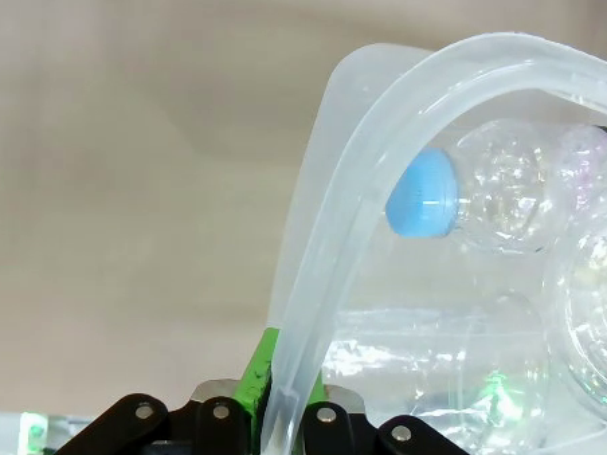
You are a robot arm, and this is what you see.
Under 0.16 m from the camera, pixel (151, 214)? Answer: No.
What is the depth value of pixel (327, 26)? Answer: 28.1 cm.
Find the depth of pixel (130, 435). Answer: 9.0 cm.
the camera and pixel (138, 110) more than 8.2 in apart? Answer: Yes.
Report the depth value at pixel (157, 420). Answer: 9.6 cm.
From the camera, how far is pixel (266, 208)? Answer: 31.9 cm.
